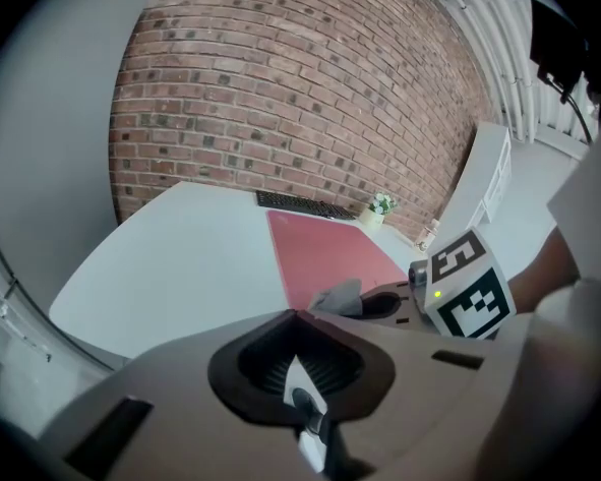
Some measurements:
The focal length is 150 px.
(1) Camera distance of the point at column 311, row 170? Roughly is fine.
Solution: 25 in.
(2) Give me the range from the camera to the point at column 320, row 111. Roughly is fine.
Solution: 20 in.
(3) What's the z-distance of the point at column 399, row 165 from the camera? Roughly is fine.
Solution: 29 in.
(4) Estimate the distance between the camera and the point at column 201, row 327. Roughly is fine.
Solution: 6 in.
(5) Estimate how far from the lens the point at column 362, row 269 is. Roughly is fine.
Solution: 15 in.
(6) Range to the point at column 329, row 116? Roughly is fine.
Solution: 20 in.
